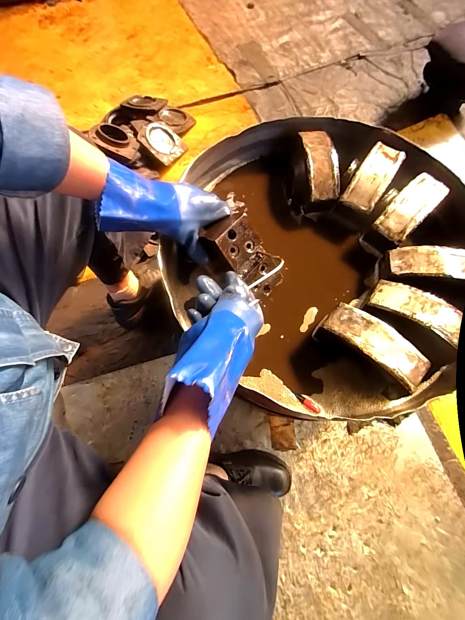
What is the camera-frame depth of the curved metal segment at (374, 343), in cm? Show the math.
Edges: (332, 311), (423, 378)
True size across the line of sight ≈ 16.9 cm
Apparent size = √((423 - 332)² + (378 - 311)²) = 113 px
Focal length ≈ 280 px
Distance from the camera = focal length · true size / apparent size = 280 · 16.9 / 113 = 41.9 cm
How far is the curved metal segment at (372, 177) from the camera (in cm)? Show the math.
Edges: (390, 147), (353, 209)
True size across the line of sight ≈ 13.5 cm
Apparent size = √((390 - 353)² + (209 - 147)²) = 72 px
Distance from the camera = focal length · true size / apparent size = 280 · 13.5 / 72 = 52.5 cm
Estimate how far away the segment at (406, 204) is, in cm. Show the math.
Edges: (437, 180), (383, 236)
True size across the line of sight ≈ 13.9 cm
Apparent size = √((437 - 383)² + (236 - 180)²) = 78 px
Distance from the camera = focal length · true size / apparent size = 280 · 13.9 / 78 = 49.9 cm
